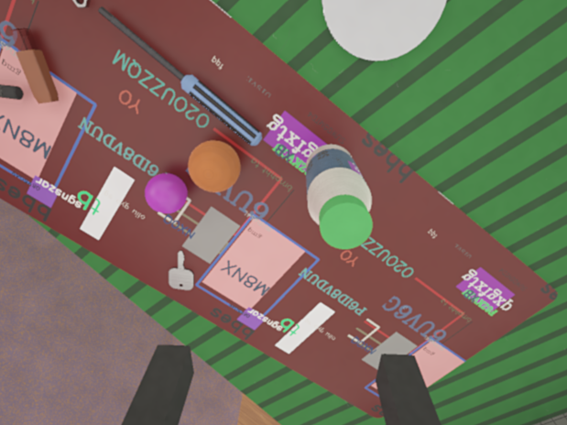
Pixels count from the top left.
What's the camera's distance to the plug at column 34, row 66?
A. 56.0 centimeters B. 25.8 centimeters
B
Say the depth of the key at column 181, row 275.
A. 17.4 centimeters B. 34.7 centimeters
B
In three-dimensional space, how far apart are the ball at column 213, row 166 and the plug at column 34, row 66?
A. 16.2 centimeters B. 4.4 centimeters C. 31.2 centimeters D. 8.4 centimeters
A
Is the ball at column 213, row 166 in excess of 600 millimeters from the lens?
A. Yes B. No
B
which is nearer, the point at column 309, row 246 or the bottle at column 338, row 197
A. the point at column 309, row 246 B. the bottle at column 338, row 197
B
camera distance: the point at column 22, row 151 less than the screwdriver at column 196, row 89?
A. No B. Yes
A
